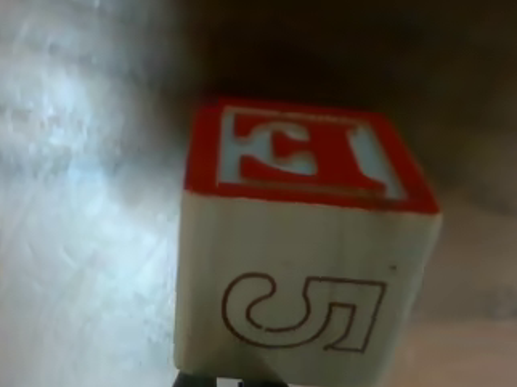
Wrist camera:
Q1. To pick up the block near <309, 220>, how wide is it across (inches)?
A1. 1.2 inches

